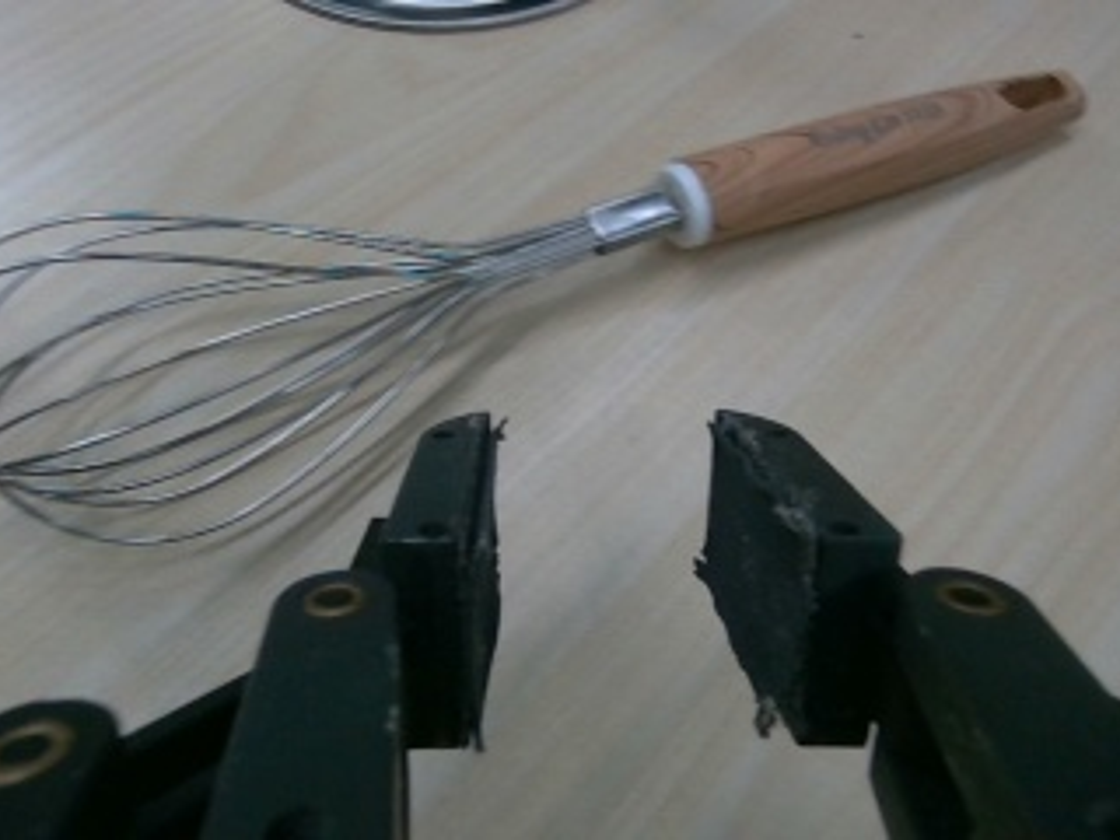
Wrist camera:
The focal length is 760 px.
- If I nudge the handle closer to the whisk, which way does it travel in the photo, right or left?
= left
- Which of the whisk or the handle would a right-to-left scan of the image pass over first?
= the handle
